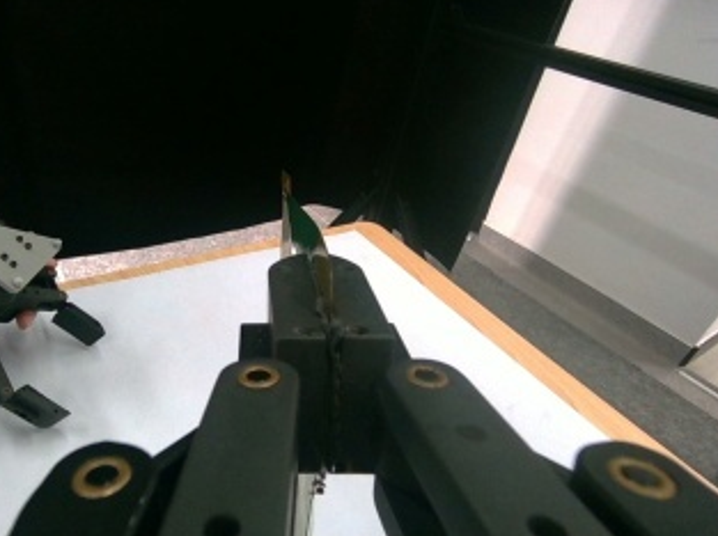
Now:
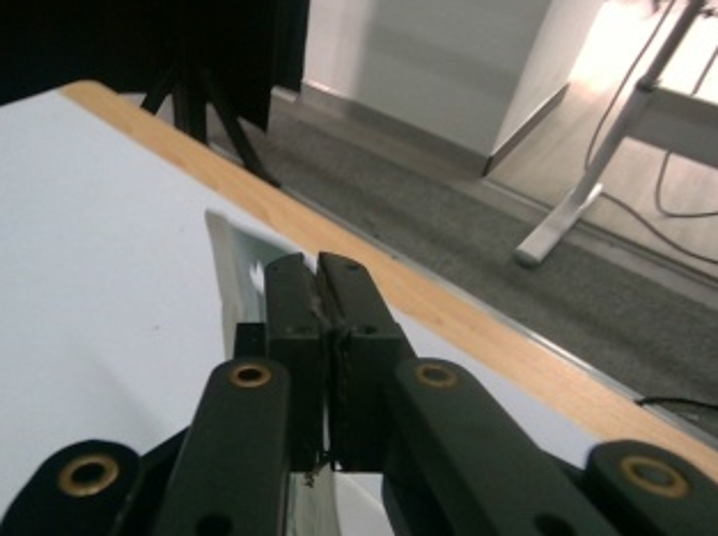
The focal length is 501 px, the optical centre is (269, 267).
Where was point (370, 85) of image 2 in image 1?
[558, 243]
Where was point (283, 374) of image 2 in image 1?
on the gripper
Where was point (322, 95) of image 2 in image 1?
[501, 239]
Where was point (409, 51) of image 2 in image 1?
[613, 221]
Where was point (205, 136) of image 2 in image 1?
hidden
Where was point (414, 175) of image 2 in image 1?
[597, 345]
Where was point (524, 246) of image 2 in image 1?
out of view
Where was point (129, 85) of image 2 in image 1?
[328, 199]
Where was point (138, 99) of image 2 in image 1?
[332, 212]
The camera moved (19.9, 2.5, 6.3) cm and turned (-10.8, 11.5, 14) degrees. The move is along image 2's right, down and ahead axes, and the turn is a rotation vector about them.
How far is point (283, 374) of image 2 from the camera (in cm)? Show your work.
In image 1: it moves with the camera, so can't triangulate
Depth by eye ≈ 7.1 cm
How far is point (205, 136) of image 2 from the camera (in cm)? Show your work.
In image 1: hidden, so can't triangulate
Depth by eye ≈ 165.8 cm
